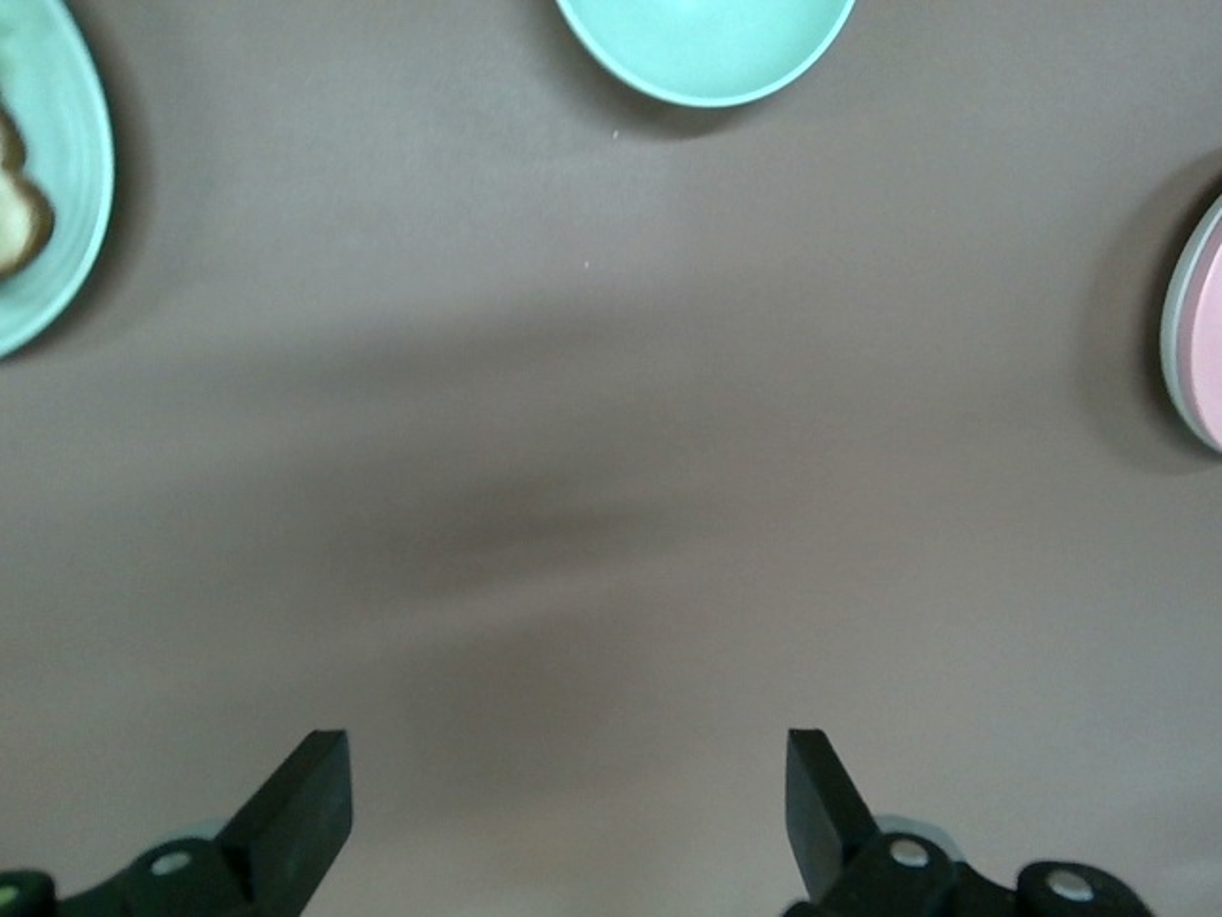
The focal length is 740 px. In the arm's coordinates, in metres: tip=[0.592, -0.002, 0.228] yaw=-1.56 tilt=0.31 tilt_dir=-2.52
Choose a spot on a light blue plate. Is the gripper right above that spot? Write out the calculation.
Light blue plate: pixel (48, 77)
Spot straight below the gripper: (513, 440)
Error right in the picture ≈ -0.171 m
Error up in the picture ≈ 0.166 m
Picture right, in the arm's axes = (cos(yaw), sin(yaw)) = (cos(-1.56), sin(-1.56)) = (0.011, -1.000)
Picture up, in the arm's axes = (-sin(yaw), cos(yaw)) = (1.000, 0.011)
Move = error right × picture right + error up × picture up = -0.171 × (0.011, -1.000) + 0.166 × (1.000, 0.011) = (0.164, 0.173) m
New position = tip + move = (0.592, -0.002) + (0.164, 0.173) = (0.756, 0.171) m
Distance to move = √(0.164² + 0.173²) = 0.238 m
Lined up (within 0.02 m)? 0.238 ≥ 0.02, so no
